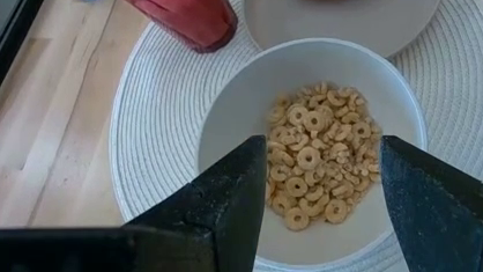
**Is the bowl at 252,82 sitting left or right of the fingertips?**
left

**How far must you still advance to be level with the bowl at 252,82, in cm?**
16.9 centimeters

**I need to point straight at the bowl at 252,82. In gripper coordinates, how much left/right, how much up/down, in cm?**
left 3.9 centimeters / down 3.9 centimeters

